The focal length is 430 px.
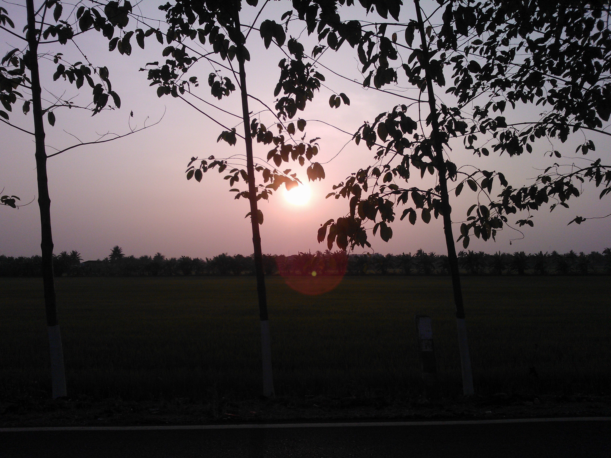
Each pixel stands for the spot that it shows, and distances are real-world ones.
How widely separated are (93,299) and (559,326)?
29978mm

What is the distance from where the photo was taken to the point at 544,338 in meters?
13.0

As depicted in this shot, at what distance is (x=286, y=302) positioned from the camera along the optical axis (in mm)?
27906

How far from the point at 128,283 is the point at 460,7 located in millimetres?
62655

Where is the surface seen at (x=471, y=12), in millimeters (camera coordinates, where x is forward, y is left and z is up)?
(4027, -1556, 2038)

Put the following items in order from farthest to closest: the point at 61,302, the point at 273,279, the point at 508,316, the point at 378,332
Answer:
the point at 273,279 > the point at 61,302 > the point at 508,316 > the point at 378,332

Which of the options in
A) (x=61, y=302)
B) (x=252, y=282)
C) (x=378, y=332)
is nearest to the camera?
(x=378, y=332)

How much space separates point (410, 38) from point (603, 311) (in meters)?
23.5

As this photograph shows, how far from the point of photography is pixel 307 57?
4.88 metres

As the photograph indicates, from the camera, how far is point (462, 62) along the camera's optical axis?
18.7ft

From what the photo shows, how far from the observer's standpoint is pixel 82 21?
4336 millimetres

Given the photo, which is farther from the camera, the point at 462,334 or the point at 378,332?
the point at 378,332

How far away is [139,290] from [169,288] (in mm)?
4487

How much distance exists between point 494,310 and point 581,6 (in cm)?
2083

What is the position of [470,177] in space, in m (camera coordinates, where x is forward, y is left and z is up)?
(4.52, -1.74, 0.54)

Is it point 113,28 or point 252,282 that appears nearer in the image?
point 113,28

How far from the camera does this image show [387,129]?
4.27 meters

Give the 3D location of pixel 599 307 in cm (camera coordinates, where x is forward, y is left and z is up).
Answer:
(2359, -1620, -433)

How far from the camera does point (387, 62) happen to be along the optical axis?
135 inches

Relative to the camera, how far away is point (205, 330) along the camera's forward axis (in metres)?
15.4

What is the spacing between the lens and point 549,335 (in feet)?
44.7

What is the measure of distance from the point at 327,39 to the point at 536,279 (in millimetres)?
69412

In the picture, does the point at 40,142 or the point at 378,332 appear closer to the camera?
the point at 40,142
